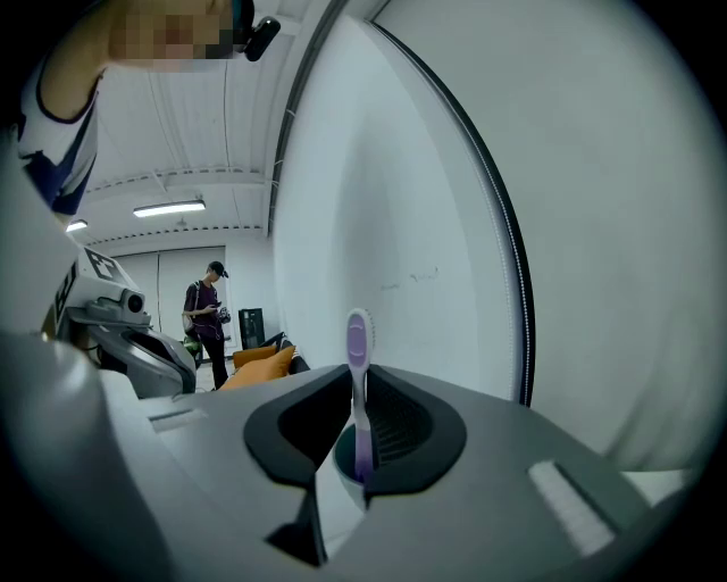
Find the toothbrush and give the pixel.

(359,380)

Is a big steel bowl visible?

nope

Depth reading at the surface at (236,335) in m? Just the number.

3.141

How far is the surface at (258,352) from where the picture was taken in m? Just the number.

1.737

